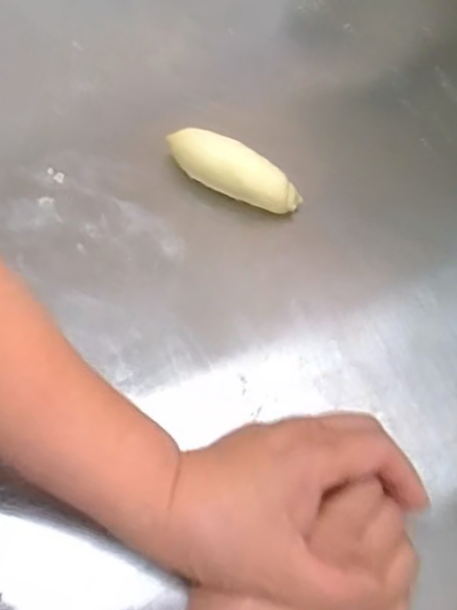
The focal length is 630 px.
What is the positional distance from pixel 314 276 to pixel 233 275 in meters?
0.062

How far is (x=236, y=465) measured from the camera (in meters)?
0.315

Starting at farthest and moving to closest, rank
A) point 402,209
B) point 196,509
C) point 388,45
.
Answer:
point 388,45 > point 402,209 > point 196,509

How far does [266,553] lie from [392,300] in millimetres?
222

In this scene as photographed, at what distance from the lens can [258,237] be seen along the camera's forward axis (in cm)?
48.8

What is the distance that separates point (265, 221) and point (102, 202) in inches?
5.05

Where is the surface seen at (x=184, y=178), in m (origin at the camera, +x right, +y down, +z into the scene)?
(-0.036, -0.104, 0.501)

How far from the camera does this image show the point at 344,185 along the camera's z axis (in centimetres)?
51.9

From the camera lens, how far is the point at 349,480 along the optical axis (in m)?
0.333

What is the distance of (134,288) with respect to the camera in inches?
17.74

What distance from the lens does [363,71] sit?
1.940 ft

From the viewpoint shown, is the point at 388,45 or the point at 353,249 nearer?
the point at 353,249

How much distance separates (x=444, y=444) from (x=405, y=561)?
0.314 ft

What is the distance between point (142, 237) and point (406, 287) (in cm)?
20.1

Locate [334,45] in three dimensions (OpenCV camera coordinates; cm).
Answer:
(10.9, -26.5, 60.3)

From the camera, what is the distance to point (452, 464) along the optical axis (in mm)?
413

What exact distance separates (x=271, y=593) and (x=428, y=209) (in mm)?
321

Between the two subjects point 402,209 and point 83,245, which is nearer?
point 83,245

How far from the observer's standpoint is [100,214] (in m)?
0.469

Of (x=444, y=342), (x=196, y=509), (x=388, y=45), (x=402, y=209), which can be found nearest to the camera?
(x=196, y=509)

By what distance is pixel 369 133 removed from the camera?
0.548m

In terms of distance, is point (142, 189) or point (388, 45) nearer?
point (142, 189)

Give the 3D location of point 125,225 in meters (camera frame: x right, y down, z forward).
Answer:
(-0.078, -0.062, 0.469)
